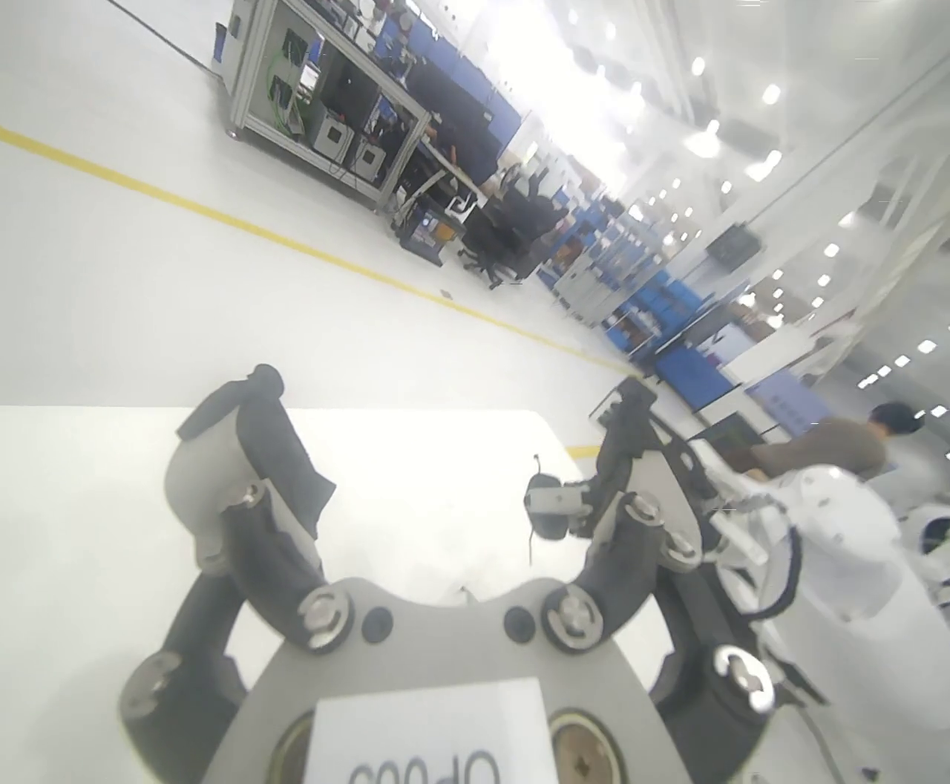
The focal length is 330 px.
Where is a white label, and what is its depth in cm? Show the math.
Pixel: (424, 731)
Endpoints: (309, 730), (548, 730)
Apparent size = 548 - 309 = 239 px
True size ≈ 3.4 cm
Distance = focal length × true size / apparent size = 330 × 3.4 / 239 = 4.7 cm
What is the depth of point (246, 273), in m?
1.55
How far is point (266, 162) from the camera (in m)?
2.40
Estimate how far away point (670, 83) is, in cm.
476.7
